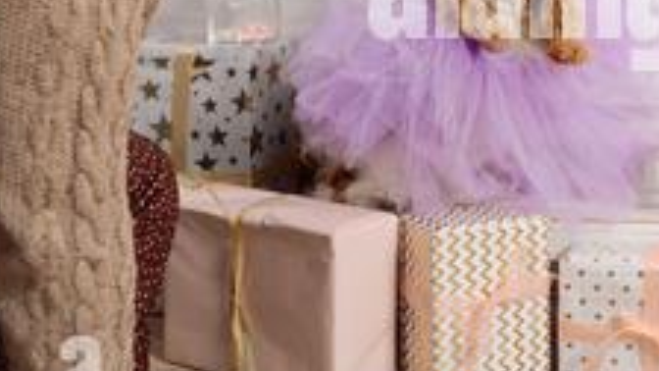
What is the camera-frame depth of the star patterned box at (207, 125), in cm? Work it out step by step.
Edge pixels: (134, 117), (292, 117)
Physical size across the line of sight ≈ 19.3 cm
Size in the image = 292 - 134 = 158 px
Focal length ≈ 1330 px
Depth = focal length × physical size / size in the image = 1330 × 19.3 / 158 = 162.5 cm
